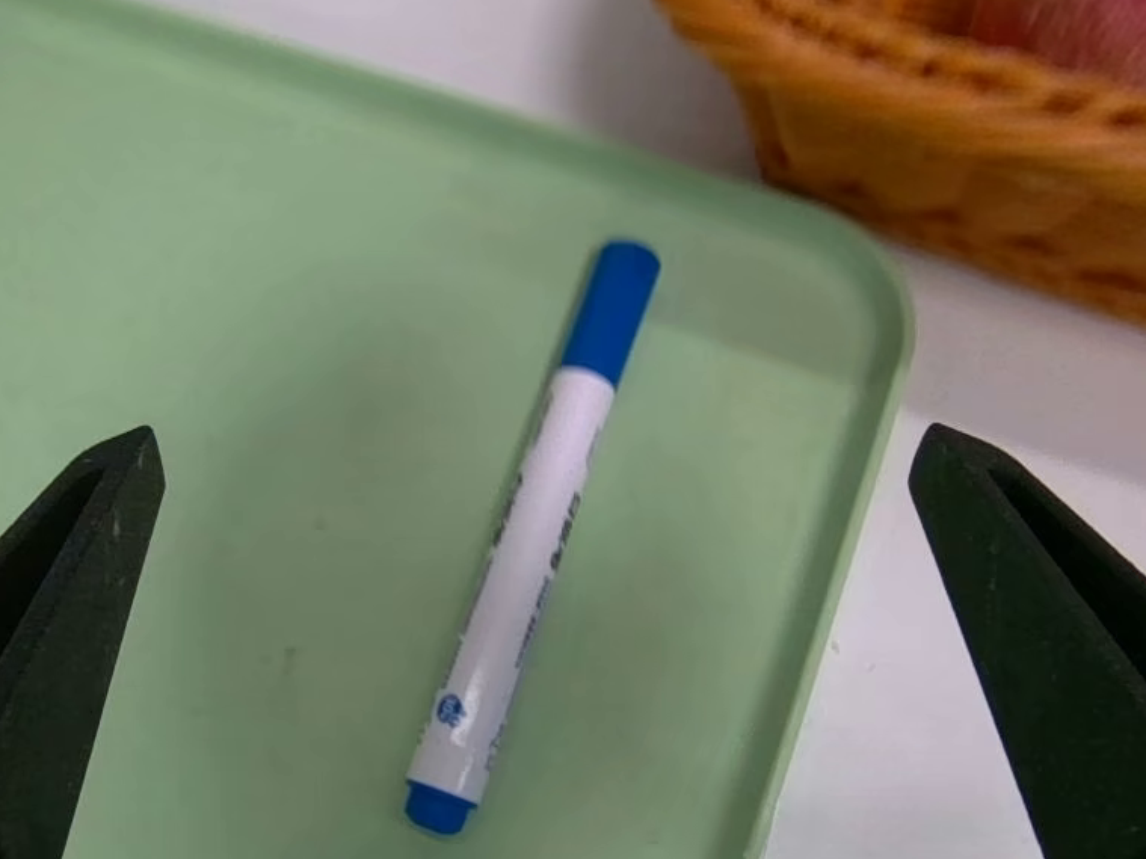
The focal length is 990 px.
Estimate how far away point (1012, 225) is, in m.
0.229
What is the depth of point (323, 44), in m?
0.293
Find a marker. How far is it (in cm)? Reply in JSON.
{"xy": [544, 498], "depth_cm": 22.9}
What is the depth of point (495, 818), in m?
0.219
